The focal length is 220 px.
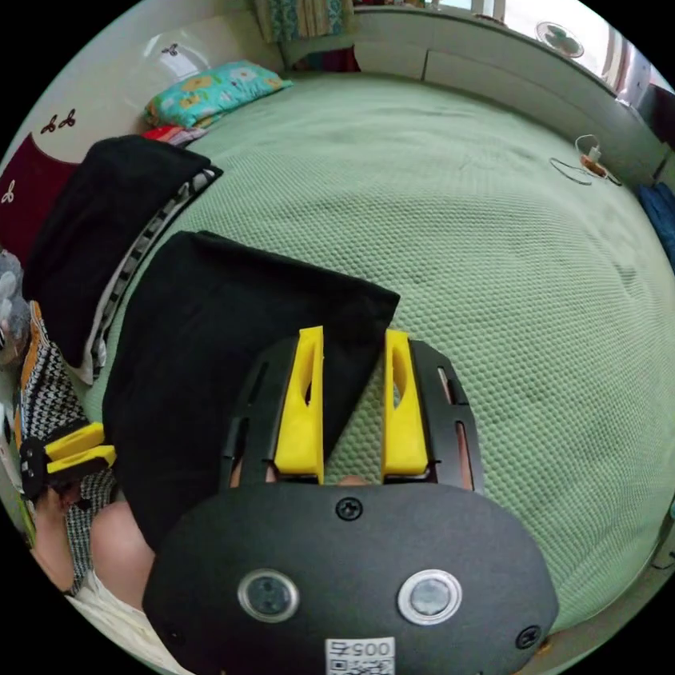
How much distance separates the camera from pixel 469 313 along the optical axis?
17.6 centimetres

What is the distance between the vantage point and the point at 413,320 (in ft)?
0.595

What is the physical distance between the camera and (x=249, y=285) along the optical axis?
21.0 cm

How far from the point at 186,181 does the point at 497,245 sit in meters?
0.450

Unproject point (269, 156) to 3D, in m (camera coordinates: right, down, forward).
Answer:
(-0.127, -0.316, 0.309)

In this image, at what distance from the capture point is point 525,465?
12.3cm

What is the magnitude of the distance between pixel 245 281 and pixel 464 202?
0.908 feet

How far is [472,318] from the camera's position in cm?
17.4

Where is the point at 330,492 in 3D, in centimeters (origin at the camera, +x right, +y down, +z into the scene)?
(-0.2, 3.9, 4.9)

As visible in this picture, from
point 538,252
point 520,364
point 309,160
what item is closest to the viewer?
point 520,364

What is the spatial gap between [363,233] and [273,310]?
12.3 centimetres

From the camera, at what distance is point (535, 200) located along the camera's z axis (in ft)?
0.734

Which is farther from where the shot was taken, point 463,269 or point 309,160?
point 309,160

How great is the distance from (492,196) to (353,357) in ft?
0.977

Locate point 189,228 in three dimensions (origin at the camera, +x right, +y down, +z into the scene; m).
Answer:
(-0.222, -0.159, 0.268)

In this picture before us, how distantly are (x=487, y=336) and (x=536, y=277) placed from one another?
108 millimetres

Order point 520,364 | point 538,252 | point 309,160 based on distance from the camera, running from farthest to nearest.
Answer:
point 309,160 > point 538,252 > point 520,364

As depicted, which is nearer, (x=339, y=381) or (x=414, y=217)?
(x=339, y=381)

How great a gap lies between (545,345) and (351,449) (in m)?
0.200

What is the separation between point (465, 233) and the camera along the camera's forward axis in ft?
0.679

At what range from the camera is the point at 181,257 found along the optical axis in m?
0.224

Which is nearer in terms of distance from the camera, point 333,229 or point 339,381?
point 339,381

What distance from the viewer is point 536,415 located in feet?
0.441
